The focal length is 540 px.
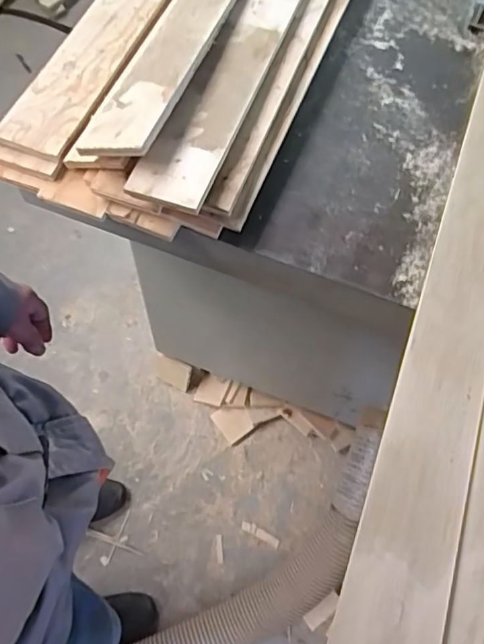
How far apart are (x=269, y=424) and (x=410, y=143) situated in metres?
0.807

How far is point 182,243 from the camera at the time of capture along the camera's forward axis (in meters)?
0.722

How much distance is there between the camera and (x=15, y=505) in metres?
0.314

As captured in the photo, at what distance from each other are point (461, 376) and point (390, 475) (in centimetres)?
14.9

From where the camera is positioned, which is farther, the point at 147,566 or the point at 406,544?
the point at 147,566

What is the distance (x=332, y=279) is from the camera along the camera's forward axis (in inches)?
26.49

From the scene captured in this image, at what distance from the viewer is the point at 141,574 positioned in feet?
4.008

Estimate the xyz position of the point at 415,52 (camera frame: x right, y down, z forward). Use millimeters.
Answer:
(294, -458, 912)

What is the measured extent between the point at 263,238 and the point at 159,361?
0.823 meters

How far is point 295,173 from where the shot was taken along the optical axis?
0.743 m

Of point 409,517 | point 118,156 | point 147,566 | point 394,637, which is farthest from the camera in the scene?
point 147,566

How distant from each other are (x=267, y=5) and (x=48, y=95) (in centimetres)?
36.2

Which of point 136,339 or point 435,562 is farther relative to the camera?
point 136,339

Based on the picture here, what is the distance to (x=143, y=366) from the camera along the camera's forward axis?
1.449 m

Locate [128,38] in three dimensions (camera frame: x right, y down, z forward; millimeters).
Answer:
(-172, -433, 827)

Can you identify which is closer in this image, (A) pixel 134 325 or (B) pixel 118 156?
(B) pixel 118 156

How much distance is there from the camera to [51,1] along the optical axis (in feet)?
6.971

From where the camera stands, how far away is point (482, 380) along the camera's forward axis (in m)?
0.593

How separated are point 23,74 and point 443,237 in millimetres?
1875

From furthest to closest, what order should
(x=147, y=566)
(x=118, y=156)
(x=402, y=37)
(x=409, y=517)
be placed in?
(x=147, y=566), (x=402, y=37), (x=118, y=156), (x=409, y=517)

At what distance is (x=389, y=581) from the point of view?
1.581ft

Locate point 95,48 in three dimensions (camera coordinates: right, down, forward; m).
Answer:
(-0.213, -0.399, 0.791)

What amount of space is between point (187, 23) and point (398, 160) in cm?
35.6
